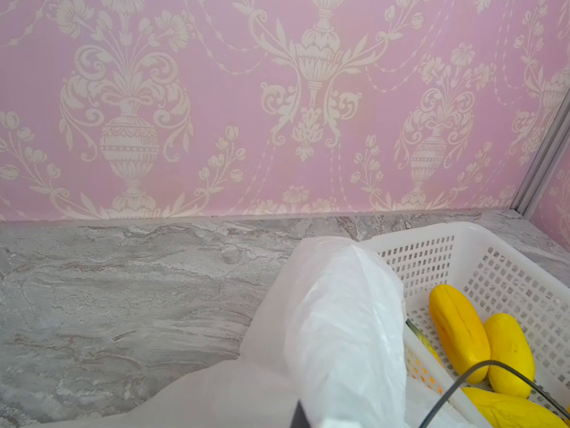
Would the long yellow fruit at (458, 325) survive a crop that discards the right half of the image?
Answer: no
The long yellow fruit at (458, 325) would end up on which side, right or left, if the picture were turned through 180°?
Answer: left
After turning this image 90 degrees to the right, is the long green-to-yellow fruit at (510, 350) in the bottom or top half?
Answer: bottom
